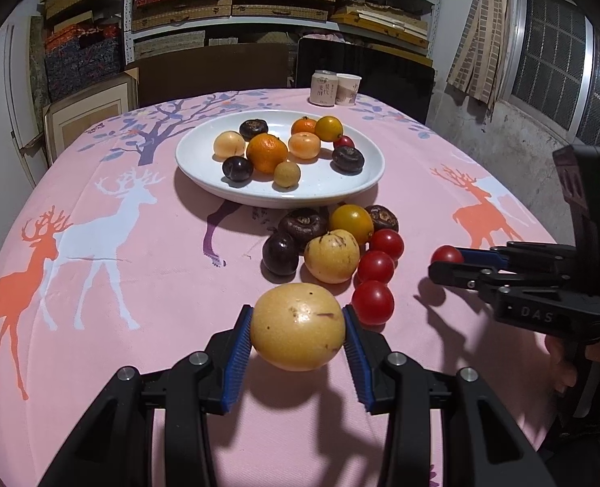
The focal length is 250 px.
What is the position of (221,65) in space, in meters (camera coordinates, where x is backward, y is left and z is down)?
(-1.027, 0.410, -0.952)

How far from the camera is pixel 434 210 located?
0.924ft

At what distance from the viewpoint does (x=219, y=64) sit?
1017 millimetres

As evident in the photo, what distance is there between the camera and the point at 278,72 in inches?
45.27

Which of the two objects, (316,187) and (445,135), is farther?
(445,135)

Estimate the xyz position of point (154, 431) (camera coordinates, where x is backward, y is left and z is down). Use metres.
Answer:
(-0.097, 0.087, 0.112)

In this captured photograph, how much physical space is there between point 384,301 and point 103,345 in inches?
7.89

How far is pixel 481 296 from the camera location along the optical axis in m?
0.123

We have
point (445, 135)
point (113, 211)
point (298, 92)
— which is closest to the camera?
point (113, 211)

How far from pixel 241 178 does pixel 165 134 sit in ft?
0.812

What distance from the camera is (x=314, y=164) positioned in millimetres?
305

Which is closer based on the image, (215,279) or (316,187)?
(215,279)

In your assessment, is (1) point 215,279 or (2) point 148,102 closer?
(1) point 215,279

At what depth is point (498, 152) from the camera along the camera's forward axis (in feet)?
3.586

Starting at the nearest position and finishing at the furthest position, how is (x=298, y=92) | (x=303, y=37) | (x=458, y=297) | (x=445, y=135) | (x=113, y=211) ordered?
(x=458, y=297) < (x=113, y=211) < (x=298, y=92) < (x=303, y=37) < (x=445, y=135)

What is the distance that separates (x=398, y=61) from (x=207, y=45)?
114.1cm

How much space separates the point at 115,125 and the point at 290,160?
18.75 inches

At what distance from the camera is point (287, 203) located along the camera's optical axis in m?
0.213

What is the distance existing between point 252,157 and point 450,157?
395 mm

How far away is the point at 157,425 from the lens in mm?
101

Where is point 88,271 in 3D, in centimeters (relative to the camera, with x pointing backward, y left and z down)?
(-16.2, 18.9, 2.4)

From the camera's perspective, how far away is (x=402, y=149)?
0.405 meters

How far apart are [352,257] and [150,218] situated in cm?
19.9
